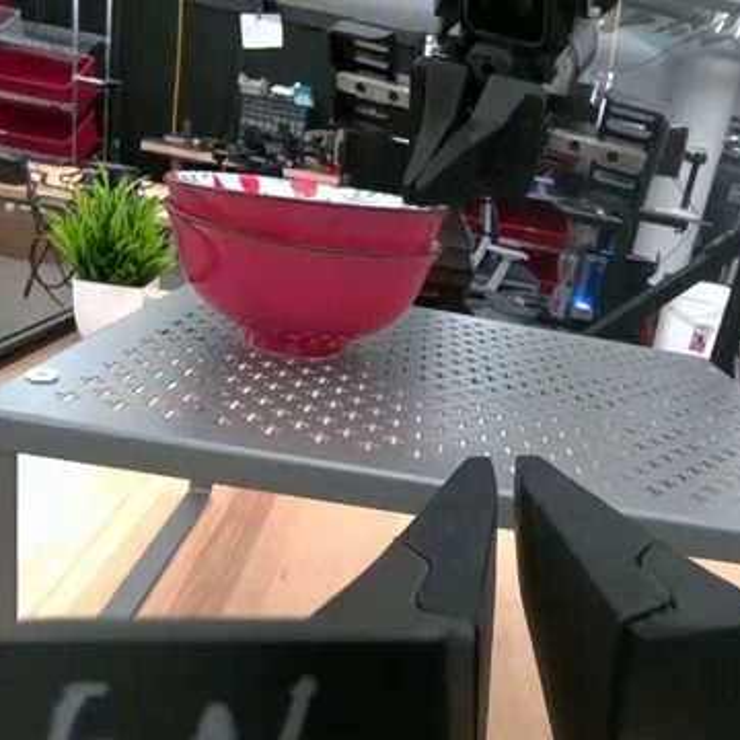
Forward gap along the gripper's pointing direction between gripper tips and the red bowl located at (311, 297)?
I'd say 6 in.
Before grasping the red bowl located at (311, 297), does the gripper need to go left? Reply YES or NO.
YES
